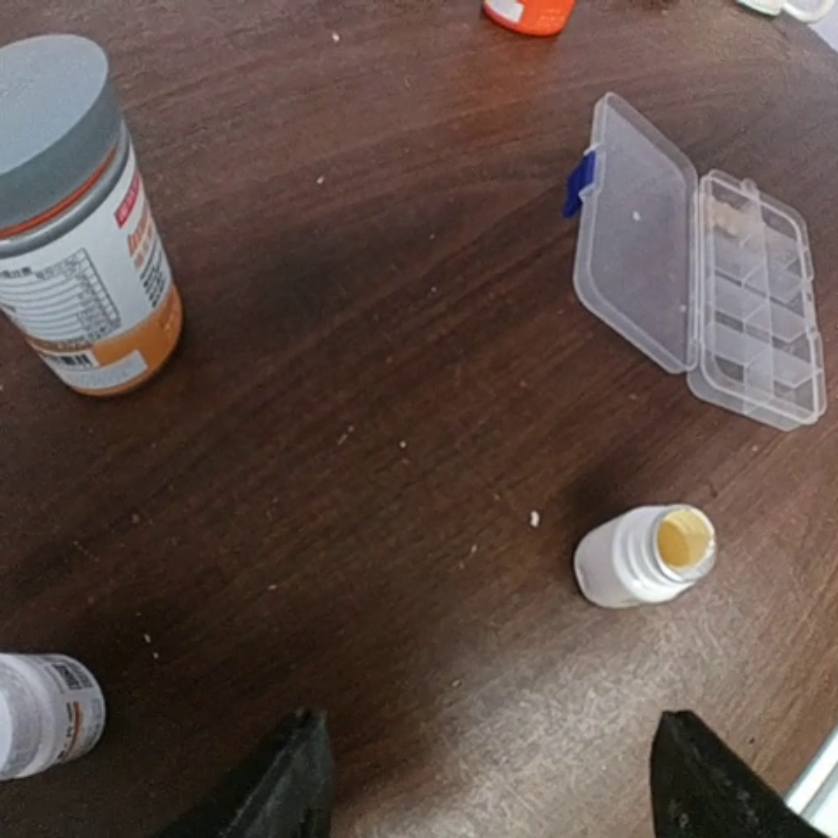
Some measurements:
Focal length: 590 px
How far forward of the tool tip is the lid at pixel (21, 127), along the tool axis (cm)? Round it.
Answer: About 4cm.
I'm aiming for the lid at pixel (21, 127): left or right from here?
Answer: The lid at pixel (21, 127)? left.
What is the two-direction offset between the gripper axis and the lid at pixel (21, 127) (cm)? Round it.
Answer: Move 10cm left and 11cm up.
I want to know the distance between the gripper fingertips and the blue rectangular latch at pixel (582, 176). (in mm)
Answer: That's about 205mm.
